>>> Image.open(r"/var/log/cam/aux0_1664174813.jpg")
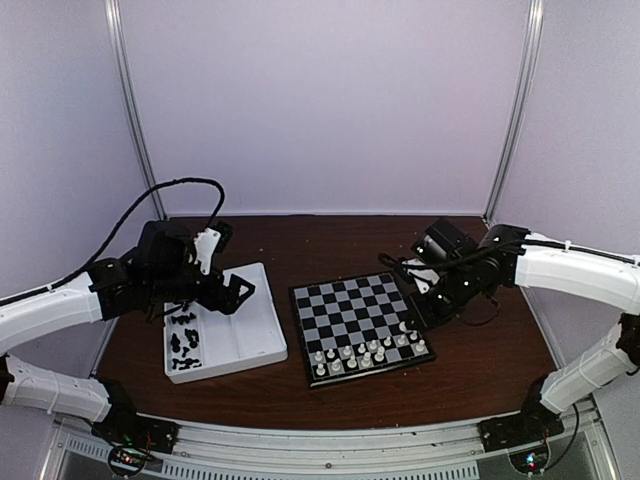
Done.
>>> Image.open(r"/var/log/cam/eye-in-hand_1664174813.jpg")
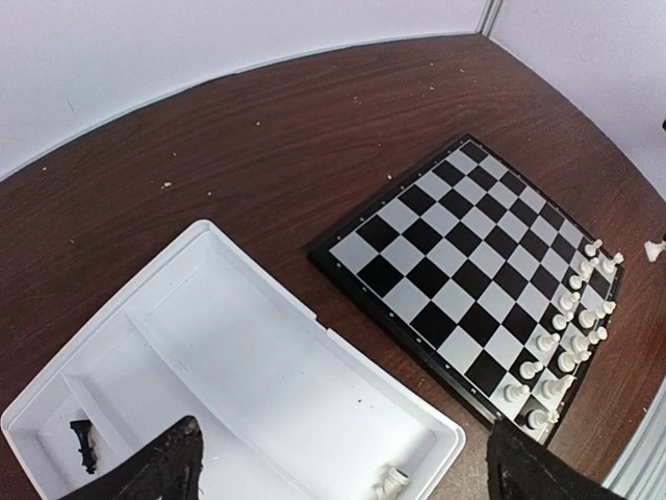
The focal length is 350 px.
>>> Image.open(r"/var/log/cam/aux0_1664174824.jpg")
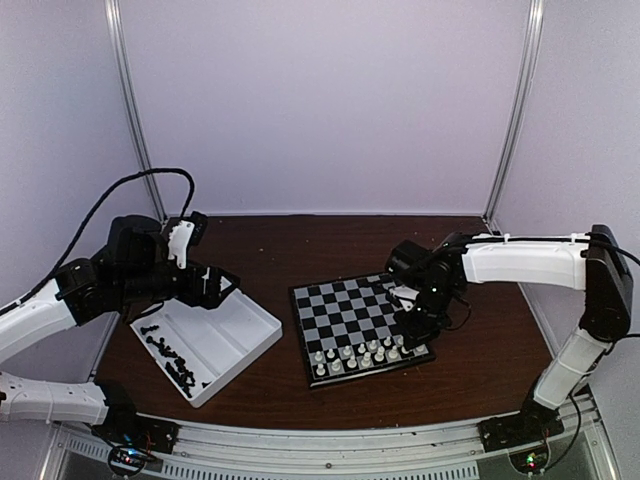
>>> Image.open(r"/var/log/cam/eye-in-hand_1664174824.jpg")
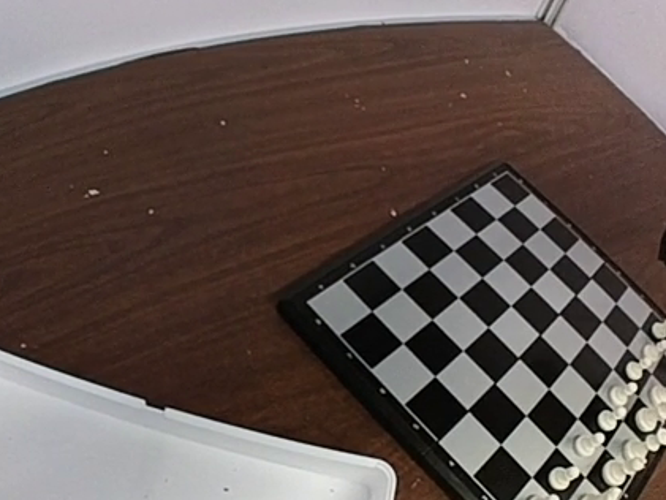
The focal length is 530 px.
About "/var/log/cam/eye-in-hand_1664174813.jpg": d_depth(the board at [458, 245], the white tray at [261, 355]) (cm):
5.8
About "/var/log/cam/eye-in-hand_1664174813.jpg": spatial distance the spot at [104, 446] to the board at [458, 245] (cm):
37.4
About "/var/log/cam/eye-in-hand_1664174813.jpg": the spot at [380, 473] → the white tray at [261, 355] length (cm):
13.6
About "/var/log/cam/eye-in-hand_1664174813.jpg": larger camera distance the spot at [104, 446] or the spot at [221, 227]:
spot at [221, 227]
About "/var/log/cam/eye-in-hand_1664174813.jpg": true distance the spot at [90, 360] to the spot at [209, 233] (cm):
15.6
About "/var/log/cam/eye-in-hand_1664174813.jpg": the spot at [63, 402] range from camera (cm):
22.0
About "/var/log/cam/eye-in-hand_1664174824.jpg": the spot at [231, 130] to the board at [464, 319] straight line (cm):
26.8
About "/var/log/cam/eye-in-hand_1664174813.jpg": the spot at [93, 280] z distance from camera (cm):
28.9
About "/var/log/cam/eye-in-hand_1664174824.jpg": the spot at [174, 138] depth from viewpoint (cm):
46.1
